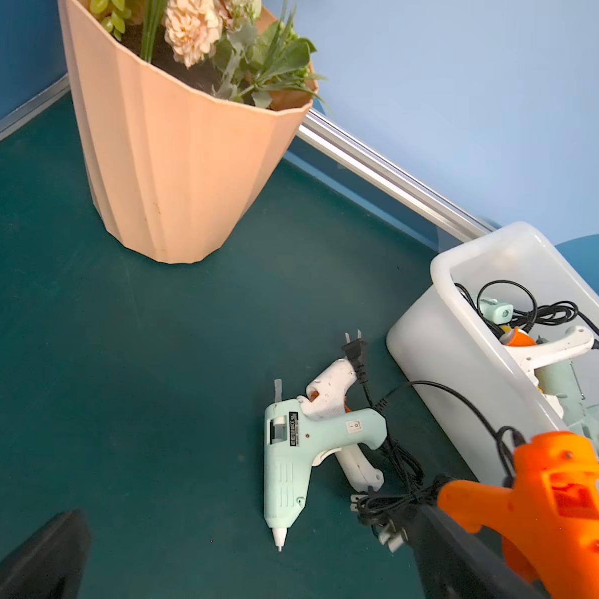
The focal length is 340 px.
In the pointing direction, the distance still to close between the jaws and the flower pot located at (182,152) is 0.19 metres.
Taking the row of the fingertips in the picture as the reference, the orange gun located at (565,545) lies below it.
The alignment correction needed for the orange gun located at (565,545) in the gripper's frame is 0.14 metres right and 0.06 metres down.
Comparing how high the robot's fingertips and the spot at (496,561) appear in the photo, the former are higher.
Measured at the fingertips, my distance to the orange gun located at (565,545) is 0.16 metres.
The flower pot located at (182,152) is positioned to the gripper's left.
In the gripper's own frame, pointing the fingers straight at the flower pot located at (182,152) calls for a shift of 0.05 metres left and 0.08 metres up.
